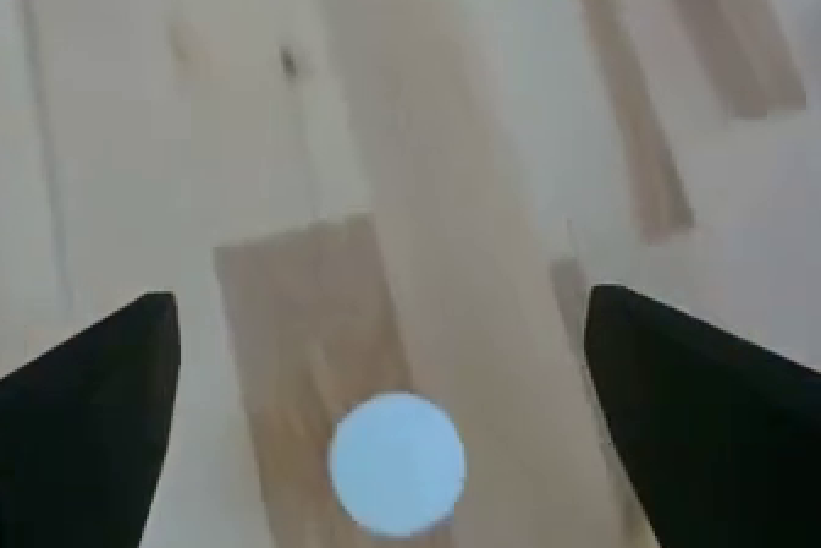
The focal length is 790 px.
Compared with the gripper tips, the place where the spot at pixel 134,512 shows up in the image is lower.
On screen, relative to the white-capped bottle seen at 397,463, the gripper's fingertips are higher.
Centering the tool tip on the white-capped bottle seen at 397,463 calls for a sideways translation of 8 mm right.
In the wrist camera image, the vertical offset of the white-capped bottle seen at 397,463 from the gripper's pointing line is 52 mm down.
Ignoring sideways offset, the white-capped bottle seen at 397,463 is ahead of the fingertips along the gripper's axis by 35 mm.
